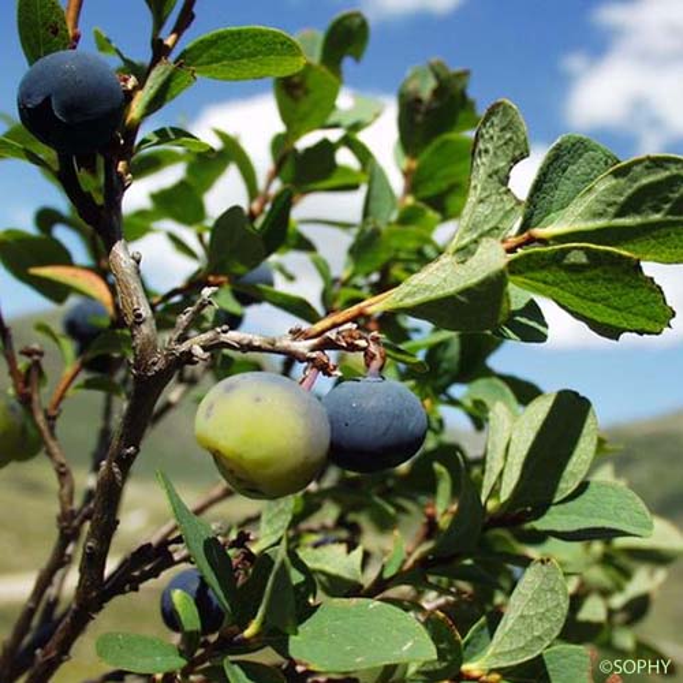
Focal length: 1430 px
- depth from camera for the thin twig at pixel x=275, y=346
Report lengths in cm. Answer in a sentence.
- The camera is separated from the thin twig at pixel x=275, y=346 by 9.5 centimeters.
- Which is the more faraway one, the dark blue berry at pixel x=71, y=101 or the spot at x=577, y=489? Answer in a sentence.
- Of the two, the dark blue berry at pixel x=71, y=101 and the spot at x=577, y=489, the farther is the spot at x=577, y=489.
- If I'm looking through this camera, how far away is the oval green leaf at pixel x=359, y=637 in cm? Answer in a sentence.
- The estimated depth of the oval green leaf at pixel x=359, y=637 from the camera is 9.6 centimeters.
- How far does the green leaf at pixel x=594, y=287 lie from the point of view of this shot in cm? Answer in a sentence.
- The photo places the green leaf at pixel x=594, y=287 at a depth of 9.5 centimeters.
- Depth estimate for the spot at x=63, y=93, please. Report lengths in cm. Answer in a sentence.
- The estimated depth of the spot at x=63, y=93 from the camera is 9.9 centimeters.
- Depth estimate for the spot at x=579, y=165, please. Report lengths in cm. Answer in a sentence.
- The distance between the lens and the spot at x=579, y=165 is 10.0 centimeters.
